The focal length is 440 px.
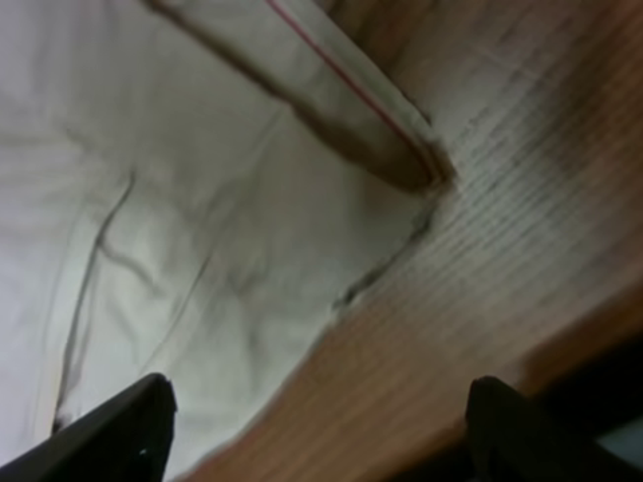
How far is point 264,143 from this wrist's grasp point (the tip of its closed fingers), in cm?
5.8

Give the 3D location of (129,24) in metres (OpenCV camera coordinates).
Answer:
(-0.042, -0.047, 0.094)

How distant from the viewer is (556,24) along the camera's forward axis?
4.01 inches

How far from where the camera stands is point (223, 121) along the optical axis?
100mm

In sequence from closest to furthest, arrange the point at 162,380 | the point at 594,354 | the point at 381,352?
the point at 162,380
the point at 594,354
the point at 381,352

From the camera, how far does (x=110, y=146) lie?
10.9cm

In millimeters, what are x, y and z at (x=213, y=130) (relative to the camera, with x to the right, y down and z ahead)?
(-25, -26, 101)

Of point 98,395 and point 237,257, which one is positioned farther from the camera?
point 98,395

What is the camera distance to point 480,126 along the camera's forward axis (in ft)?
0.380

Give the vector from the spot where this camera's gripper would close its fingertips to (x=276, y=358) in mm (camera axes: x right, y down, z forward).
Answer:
(-13, 1, 38)

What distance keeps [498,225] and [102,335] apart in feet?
0.441

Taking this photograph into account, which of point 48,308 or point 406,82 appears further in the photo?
point 48,308

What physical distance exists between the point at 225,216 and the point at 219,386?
2.71 inches

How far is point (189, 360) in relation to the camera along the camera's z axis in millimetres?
147

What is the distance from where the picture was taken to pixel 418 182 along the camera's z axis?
0.398 feet

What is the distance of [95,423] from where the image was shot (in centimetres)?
6.8

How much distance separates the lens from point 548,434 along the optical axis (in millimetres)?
66

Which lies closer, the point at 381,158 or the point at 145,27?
the point at 145,27

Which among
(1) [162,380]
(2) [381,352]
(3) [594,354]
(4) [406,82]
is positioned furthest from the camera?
(2) [381,352]

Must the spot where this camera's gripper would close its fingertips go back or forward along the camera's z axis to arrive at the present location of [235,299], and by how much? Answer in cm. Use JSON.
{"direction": "forward", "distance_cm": 2.7}

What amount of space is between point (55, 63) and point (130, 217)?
0.138ft

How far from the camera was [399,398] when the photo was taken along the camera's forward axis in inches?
6.94

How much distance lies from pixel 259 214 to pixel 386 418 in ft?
0.396

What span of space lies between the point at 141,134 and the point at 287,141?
38 millimetres

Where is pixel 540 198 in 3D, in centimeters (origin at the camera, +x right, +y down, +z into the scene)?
(6.4, -1.2, 12.6)

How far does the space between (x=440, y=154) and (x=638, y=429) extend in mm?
116

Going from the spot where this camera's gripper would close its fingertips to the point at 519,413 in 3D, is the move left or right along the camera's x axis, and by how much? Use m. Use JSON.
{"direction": "right", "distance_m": 0.034}
